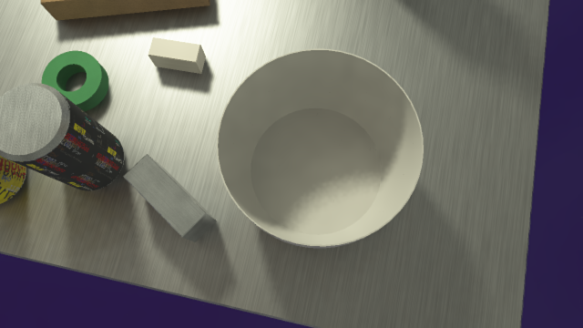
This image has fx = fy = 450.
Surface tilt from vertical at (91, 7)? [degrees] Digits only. 0
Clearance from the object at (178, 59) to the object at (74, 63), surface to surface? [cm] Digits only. 5
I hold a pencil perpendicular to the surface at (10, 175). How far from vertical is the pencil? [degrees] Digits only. 90
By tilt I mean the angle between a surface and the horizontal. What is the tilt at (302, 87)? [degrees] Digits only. 75
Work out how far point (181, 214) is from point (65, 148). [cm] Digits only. 11
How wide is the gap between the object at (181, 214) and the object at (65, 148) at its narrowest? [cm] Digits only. 3
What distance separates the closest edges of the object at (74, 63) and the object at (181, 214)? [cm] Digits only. 10
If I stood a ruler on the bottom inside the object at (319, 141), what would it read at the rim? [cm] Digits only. 9
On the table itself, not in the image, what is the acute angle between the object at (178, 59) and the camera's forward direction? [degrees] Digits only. 76
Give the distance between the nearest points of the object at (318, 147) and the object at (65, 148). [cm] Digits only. 11
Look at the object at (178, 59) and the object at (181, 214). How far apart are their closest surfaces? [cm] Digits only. 11
